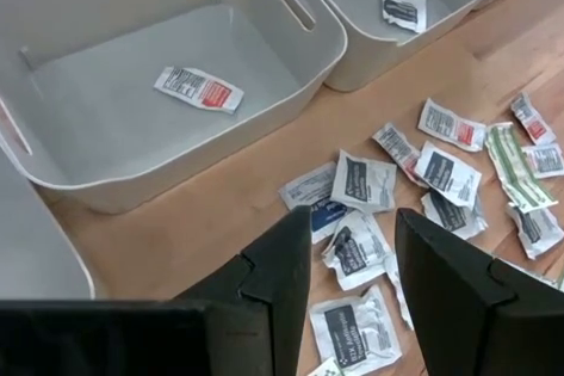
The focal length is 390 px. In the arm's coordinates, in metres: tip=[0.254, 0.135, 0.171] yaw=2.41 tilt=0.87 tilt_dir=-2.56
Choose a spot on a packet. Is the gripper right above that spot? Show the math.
Packet: at (355, 334)
Spot straight below the gripper: (265, 309)
Offset right in the picture ≈ 0.062 m
Offset up in the picture ≈ -0.015 m
Picture right, in the arm's axes = (cos(yaw), sin(yaw)) = (cos(2.41), sin(2.41)) = (-0.744, 0.668)
Picture up, in the arm's axes = (-sin(yaw), cos(yaw)) = (-0.668, -0.744)
Move = offset right × picture right + offset up × picture up = 0.062 × (-0.744, 0.668) + (-0.015) × (-0.668, -0.744) = (-0.036, 0.053) m
New position = tip + move = (0.254, 0.135) + (-0.036, 0.053) = (0.218, 0.188) m
Distance to move = √((-0.036)² + 0.053²) = 0.064 m
Lined up (within 0.02 m)? 0.064 ≥ 0.02, so no
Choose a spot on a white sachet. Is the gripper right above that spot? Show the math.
White sachet: at (365, 177)
Spot straight below the gripper: (265, 309)
Offset right in the picture ≈ 0.070 m
Offset up in the picture ≈ 0.099 m
Picture right, in the arm's axes = (cos(yaw), sin(yaw)) = (cos(2.41), sin(2.41)) = (-0.744, 0.668)
Picture up, in the arm's axes = (-sin(yaw), cos(yaw)) = (-0.668, -0.744)
Move = offset right × picture right + offset up × picture up = 0.070 × (-0.744, 0.668) + 0.099 × (-0.668, -0.744) = (-0.118, -0.027) m
New position = tip + move = (0.254, 0.135) + (-0.118, -0.027) = (0.136, 0.108) m
Distance to move = √((-0.118)² + (-0.027)²) = 0.121 m
Lined up (within 0.02 m)? 0.121 ≥ 0.02, so no
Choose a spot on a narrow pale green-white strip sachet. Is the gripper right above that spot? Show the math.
Narrow pale green-white strip sachet: at (525, 190)
Spot straight below the gripper: (265, 309)
Offset right in the picture ≈ 0.219 m
Offset up in the picture ≈ 0.103 m
Picture right, in the arm's axes = (cos(yaw), sin(yaw)) = (cos(2.41), sin(2.41)) = (-0.744, 0.668)
Picture up, in the arm's axes = (-sin(yaw), cos(yaw)) = (-0.668, -0.744)
Move = offset right × picture right + offset up × picture up = 0.219 × (-0.744, 0.668) + 0.103 × (-0.668, -0.744) = (-0.232, 0.070) m
New position = tip + move = (0.254, 0.135) + (-0.232, 0.070) = (0.022, 0.205) m
Distance to move = √((-0.232)² + 0.070²) = 0.242 m
Lined up (within 0.02 m)? 0.242 ≥ 0.02, so no
